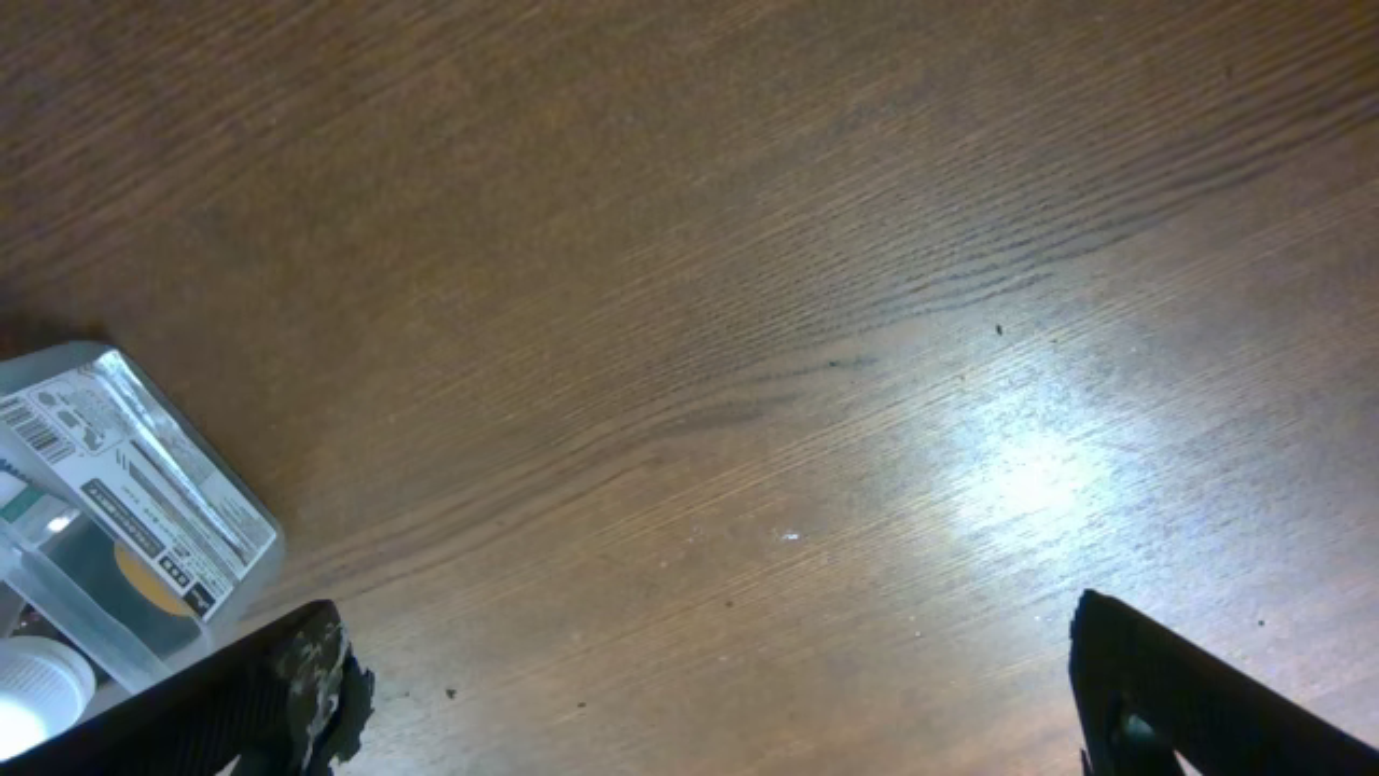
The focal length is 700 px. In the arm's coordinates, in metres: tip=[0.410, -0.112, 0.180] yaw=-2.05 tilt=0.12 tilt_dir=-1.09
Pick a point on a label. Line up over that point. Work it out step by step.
Label: at (89, 419)
Going straight down, the gripper lands at: (652, 317)
Gap right in the picture ≈ -0.187 m
Gap up in the picture ≈ -0.023 m
Picture right, in the arm's axes = (cos(yaw), sin(yaw)) = (cos(-2.05), sin(-2.05)) = (-0.461, -0.887)
Picture up, in the arm's axes = (-sin(yaw), cos(yaw)) = (0.887, -0.461)
Move = gap right × picture right + gap up × picture up = -0.187 × (-0.461, -0.887) + (-0.023) × (0.887, -0.461) = (0.066, 0.176) m
Target = tip + move = (0.410, -0.112) + (0.066, 0.176) = (0.476, 0.064) m
Distance to move = √(0.066² + 0.176²) = 0.188 m
Lined up already (within 0.02 m)? 0.188 ≥ 0.02, so no
